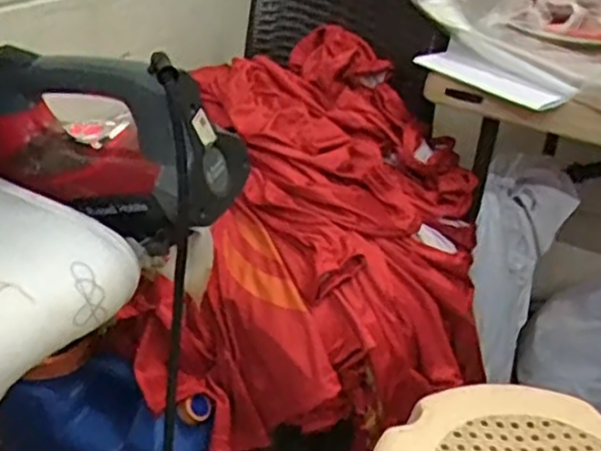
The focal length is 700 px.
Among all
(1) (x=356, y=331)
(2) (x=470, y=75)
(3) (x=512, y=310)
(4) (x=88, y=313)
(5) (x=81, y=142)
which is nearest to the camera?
(4) (x=88, y=313)

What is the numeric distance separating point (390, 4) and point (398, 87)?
14.5 centimetres

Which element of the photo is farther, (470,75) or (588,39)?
(588,39)

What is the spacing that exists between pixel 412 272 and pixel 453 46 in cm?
36.4

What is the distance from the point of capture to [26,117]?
0.612 m

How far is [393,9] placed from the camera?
1095 millimetres

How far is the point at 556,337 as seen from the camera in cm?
138.8

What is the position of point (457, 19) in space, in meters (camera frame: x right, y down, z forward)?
(0.226, -0.297, 1.012)

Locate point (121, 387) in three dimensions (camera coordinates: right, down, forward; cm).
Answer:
(-23.7, 21.5, 91.6)

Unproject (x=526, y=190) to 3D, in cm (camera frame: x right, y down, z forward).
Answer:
(38.8, -5.9, 120.4)

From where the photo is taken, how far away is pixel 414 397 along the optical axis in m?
0.878

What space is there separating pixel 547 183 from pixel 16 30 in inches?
34.58

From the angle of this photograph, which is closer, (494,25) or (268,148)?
(268,148)

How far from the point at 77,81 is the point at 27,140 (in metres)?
0.083

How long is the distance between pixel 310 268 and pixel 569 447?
0.349m

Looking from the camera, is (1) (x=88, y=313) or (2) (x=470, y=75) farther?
(2) (x=470, y=75)

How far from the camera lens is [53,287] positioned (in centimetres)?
47.9

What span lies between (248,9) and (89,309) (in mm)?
877

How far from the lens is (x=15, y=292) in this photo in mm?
463

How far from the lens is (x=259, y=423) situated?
88.6 centimetres

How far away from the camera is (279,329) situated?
2.746 feet

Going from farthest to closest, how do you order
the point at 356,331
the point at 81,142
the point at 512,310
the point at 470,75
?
the point at 512,310, the point at 470,75, the point at 356,331, the point at 81,142

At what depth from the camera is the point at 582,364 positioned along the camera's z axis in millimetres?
1352
